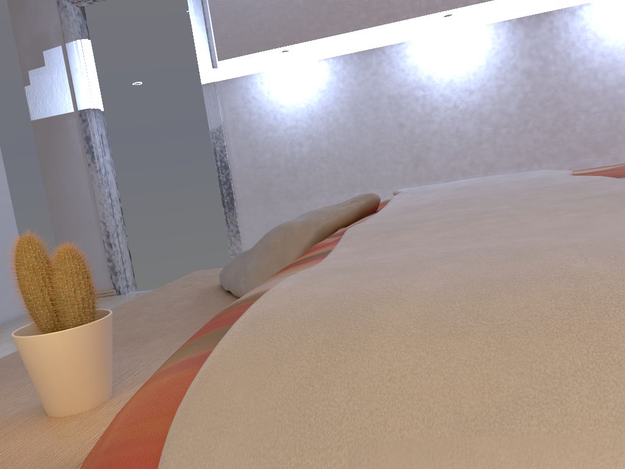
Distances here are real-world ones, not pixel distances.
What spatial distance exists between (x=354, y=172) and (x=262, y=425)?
3.07 meters

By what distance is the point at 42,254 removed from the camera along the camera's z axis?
0.82m

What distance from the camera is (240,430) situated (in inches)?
12.7

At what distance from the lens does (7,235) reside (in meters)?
3.48

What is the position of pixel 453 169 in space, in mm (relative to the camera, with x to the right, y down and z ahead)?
(831, -384, 3196)

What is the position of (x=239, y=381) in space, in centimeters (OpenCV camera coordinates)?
(-5, 9, 35)

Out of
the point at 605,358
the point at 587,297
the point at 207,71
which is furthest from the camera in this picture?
the point at 207,71

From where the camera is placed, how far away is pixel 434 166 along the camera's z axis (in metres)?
3.22

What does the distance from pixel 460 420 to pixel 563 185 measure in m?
0.90

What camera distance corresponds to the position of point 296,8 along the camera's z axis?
307 centimetres

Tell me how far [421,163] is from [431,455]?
10.0 feet

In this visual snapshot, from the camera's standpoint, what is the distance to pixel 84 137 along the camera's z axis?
373 cm

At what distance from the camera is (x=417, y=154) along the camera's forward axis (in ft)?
10.6

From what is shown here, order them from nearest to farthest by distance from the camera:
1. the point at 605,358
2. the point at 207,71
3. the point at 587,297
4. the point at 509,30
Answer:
the point at 605,358, the point at 587,297, the point at 509,30, the point at 207,71

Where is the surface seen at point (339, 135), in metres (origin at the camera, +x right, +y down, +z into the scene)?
(0.17, -0.61, 3.33)

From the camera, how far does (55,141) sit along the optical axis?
3802 mm

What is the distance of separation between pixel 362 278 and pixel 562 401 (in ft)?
0.64

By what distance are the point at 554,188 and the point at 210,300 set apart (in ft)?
3.07

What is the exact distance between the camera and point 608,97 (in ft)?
9.69

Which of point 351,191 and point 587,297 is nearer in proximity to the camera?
point 587,297

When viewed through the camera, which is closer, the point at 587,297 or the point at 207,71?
the point at 587,297

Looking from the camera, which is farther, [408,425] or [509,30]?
[509,30]

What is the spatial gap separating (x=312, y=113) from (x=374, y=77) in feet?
1.40
